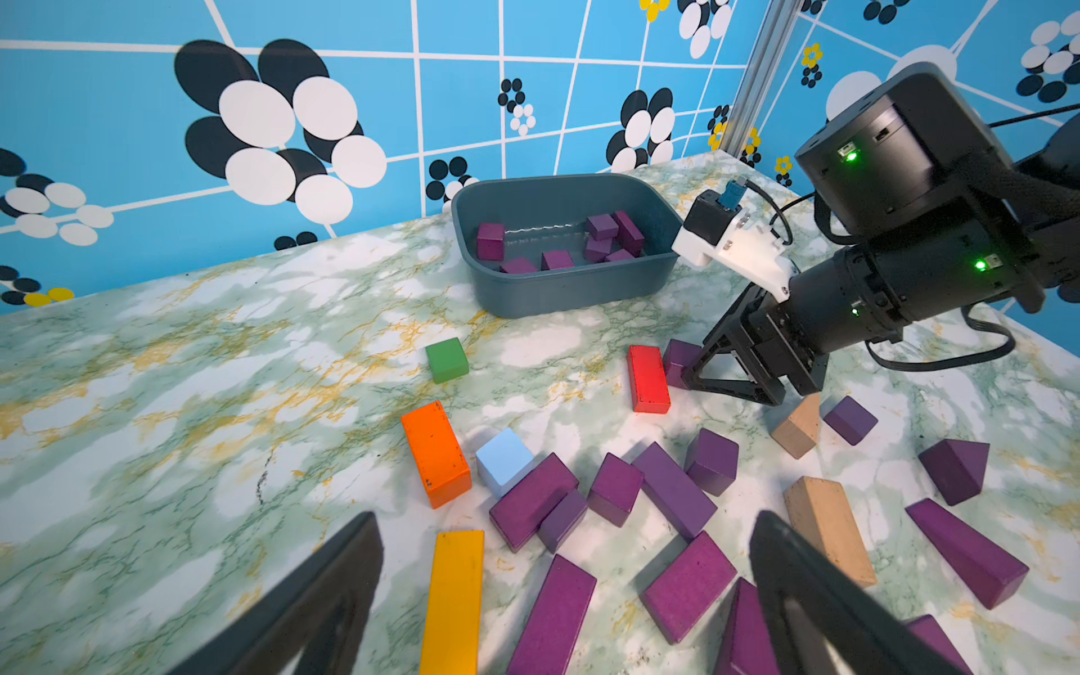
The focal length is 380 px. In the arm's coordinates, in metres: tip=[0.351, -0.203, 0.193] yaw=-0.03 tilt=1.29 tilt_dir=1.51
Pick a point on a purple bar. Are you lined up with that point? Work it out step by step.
Purple bar: at (557, 617)
Spot straight below the gripper: (527, 649)
Gap right in the image ~ 0.017 m
Gap up in the image ~ 0.014 m
Image right, in the arm's axes = (cos(yaw), sin(yaw)) = (cos(-0.03), sin(-0.03)) = (1.000, -0.030)
Image up, in the arm's axes = (-sin(yaw), cos(yaw)) = (0.030, 1.000)
Move = gap right * image right + gap up * image up = 0.017 * (1.000, -0.030) + 0.014 * (0.030, 1.000) = (0.017, 0.013) m
New position = tip + move = (0.351, -0.203) + (0.017, 0.013) = (0.368, -0.190) m
Distance to move = sqrt(0.017**2 + 0.013**2) = 0.021 m
Lined up (within 0.02 m)? 0.021 >= 0.02, so no
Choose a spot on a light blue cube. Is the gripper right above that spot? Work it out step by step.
Light blue cube: at (504, 458)
Spot straight below the gripper: (527, 649)
Gap right in the image ~ -0.022 m
Gap up in the image ~ 0.093 m
Image right, in the arm's axes = (cos(yaw), sin(yaw)) = (cos(-0.03), sin(-0.03)) = (1.000, -0.030)
Image up, in the arm's axes = (-sin(yaw), cos(yaw)) = (0.030, 1.000)
Move = gap right * image right + gap up * image up = -0.022 * (1.000, -0.030) + 0.093 * (0.030, 1.000) = (-0.019, 0.094) m
New position = tip + move = (0.351, -0.203) + (-0.019, 0.094) = (0.332, -0.109) m
Distance to move = sqrt((-0.019)**2 + 0.094**2) = 0.096 m
Lined up (within 0.02 m)? 0.096 >= 0.02, so no
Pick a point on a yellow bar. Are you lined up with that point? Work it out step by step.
Yellow bar: at (451, 631)
Spot straight below the gripper: (527, 649)
Gap right in the image ~ -0.042 m
Gap up in the image ~ 0.007 m
Image right, in the arm's axes = (cos(yaw), sin(yaw)) = (cos(-0.03), sin(-0.03)) = (1.000, -0.030)
Image up, in the arm's axes = (-sin(yaw), cos(yaw)) = (0.030, 1.000)
Move = gap right * image right + gap up * image up = -0.042 * (1.000, -0.030) + 0.007 * (0.030, 1.000) = (-0.042, 0.008) m
New position = tip + move = (0.351, -0.203) + (-0.042, 0.008) = (0.309, -0.195) m
Distance to move = sqrt((-0.042)**2 + 0.008**2) = 0.043 m
Lined up (within 0.02 m)? 0.043 >= 0.02, so no
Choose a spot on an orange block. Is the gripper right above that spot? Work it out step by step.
Orange block: at (433, 441)
Spot straight below the gripper: (527, 649)
Gap right in the image ~ -0.072 m
Gap up in the image ~ 0.103 m
Image right, in the arm's axes = (cos(yaw), sin(yaw)) = (cos(-0.03), sin(-0.03)) = (1.000, -0.030)
Image up, in the arm's axes = (-sin(yaw), cos(yaw)) = (0.030, 1.000)
Move = gap right * image right + gap up * image up = -0.072 * (1.000, -0.030) + 0.103 * (0.030, 1.000) = (-0.069, 0.105) m
New position = tip + move = (0.351, -0.203) + (-0.069, 0.105) = (0.282, -0.098) m
Distance to move = sqrt((-0.069)**2 + 0.105**2) = 0.126 m
Lined up (within 0.02 m)? 0.126 >= 0.02, so no
